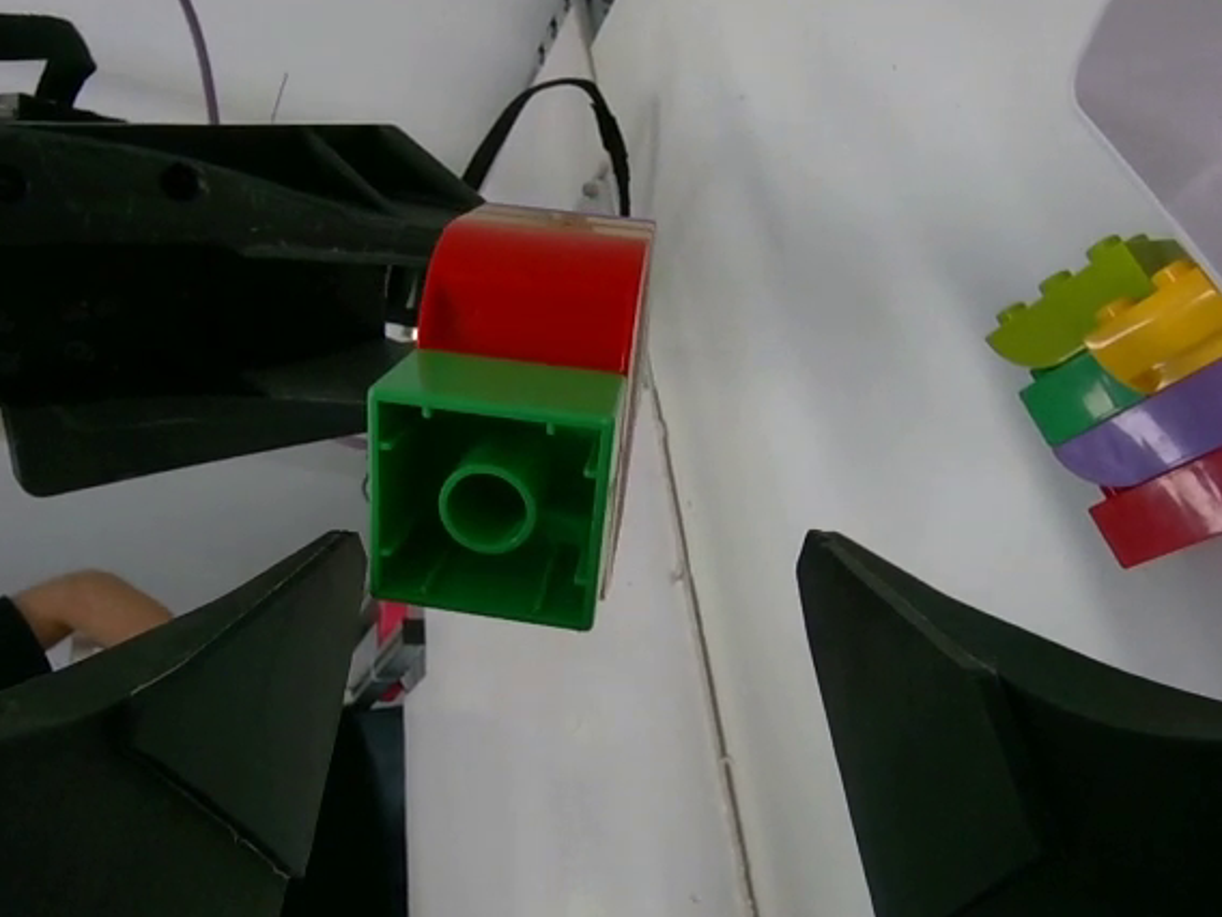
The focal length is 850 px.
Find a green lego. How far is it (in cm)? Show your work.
Location: (491, 450)
Edges: (470, 611), (502, 361)
Span in the image = √((502 − 470)² + (611 − 361)²) = 252 px
Physical span ≈ 3.5 cm
Depth = focal length × physical span / span in the image = 850 × 3.5 / 252 = 11.8 cm
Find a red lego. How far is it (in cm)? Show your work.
Location: (1214, 494)
Edges: (1178, 468), (1205, 539)
Span in the image = √((1205 − 1178)² + (539 − 468)²) = 76 px
Physical span ≈ 1.9 cm
Depth = focal length × physical span / span in the image = 850 × 1.9 / 76 = 21.2 cm
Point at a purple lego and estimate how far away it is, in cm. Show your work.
Location: (1214, 407)
Edges: (1160, 394), (1192, 460)
Span in the image = √((1192 − 1160)² + (460 − 394)²) = 73 px
Physical span ≈ 1.8 cm
Depth = focal length × physical span / span in the image = 850 × 1.8 / 73 = 21.0 cm
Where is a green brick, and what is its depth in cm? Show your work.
Location: (1070, 397)
Edges: (1062, 364), (1097, 424)
Span in the image = √((1097 − 1062)² + (424 − 364)²) = 69 px
Physical span ≈ 1.9 cm
Depth = focal length × physical span / span in the image = 850 × 1.9 / 69 = 23.4 cm
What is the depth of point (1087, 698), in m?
0.07
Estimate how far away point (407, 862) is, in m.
0.92
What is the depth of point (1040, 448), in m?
0.29
